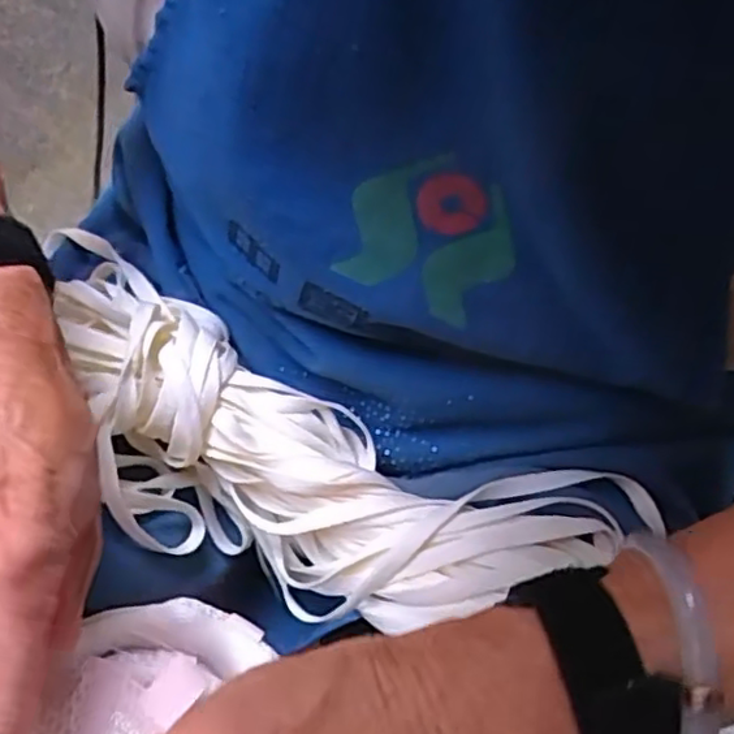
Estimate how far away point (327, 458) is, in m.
0.306
